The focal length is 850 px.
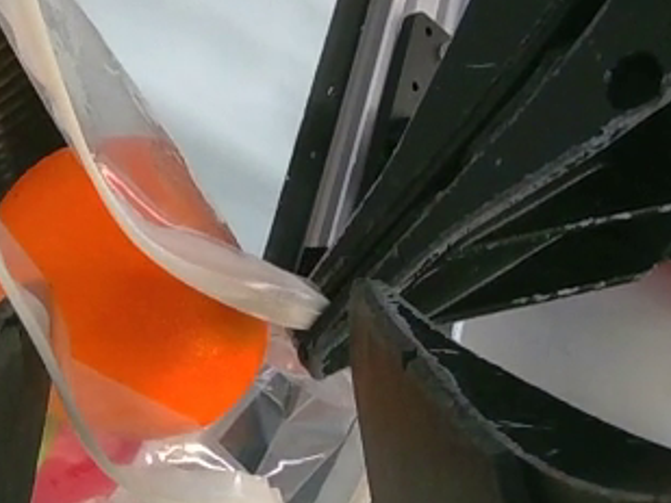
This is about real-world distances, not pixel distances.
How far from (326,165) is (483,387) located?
395 millimetres

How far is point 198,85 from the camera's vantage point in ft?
1.365

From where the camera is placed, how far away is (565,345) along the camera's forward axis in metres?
0.649

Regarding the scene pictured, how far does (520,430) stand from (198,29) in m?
0.365

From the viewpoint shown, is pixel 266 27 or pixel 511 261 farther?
pixel 266 27

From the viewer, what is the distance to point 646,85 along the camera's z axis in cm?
14.1

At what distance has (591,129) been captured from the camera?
0.472 feet

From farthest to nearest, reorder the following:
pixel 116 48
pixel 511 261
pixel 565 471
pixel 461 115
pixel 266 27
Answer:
pixel 266 27
pixel 116 48
pixel 511 261
pixel 461 115
pixel 565 471

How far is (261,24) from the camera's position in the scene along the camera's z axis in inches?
17.63

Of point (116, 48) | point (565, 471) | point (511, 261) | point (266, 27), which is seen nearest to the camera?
point (565, 471)

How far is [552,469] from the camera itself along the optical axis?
0.236 ft

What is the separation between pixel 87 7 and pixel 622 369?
51.4 centimetres

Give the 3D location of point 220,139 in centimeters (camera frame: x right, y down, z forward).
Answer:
(-5.9, -5.7, 42.6)

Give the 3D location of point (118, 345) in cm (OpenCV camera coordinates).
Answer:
(-4.6, 2.0, 17.6)

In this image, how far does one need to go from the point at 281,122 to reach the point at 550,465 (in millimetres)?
394

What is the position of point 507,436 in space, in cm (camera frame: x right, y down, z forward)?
(1.6, 1.7, 8.4)

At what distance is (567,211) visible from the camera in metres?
0.176

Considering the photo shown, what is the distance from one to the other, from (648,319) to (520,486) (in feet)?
2.320

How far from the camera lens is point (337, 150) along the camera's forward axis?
19.39 inches

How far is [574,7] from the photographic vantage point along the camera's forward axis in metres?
0.144

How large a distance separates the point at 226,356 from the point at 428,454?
0.089 m

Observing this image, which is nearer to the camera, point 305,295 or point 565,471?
point 565,471
